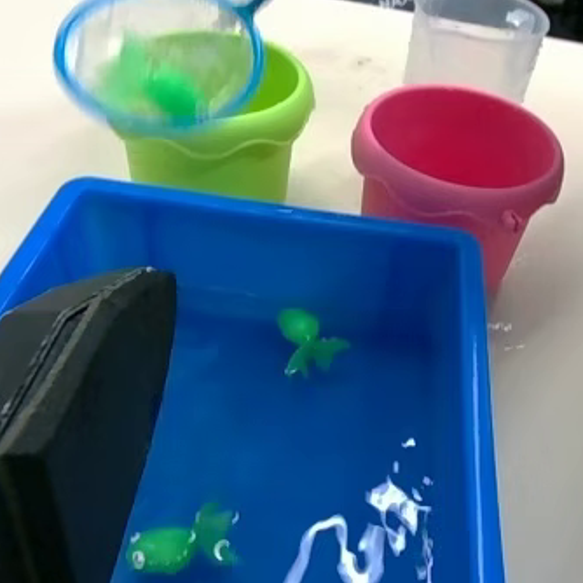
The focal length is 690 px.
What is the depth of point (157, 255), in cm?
32.3
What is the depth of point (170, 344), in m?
0.099
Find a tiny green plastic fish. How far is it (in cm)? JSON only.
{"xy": [299, 325], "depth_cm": 32.1}
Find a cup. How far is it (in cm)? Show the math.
Pixel: (477, 37)
Opposite edges: (412, 28), (538, 50)
Span in the image = √((538 − 412)² + (50 − 28)²) = 128 px
Physical span ≈ 7.9 cm
Depth = focal length × physical span ÷ span in the image = 690 × 7.9 ÷ 128 = 42.6 cm
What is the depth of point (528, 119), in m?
0.382
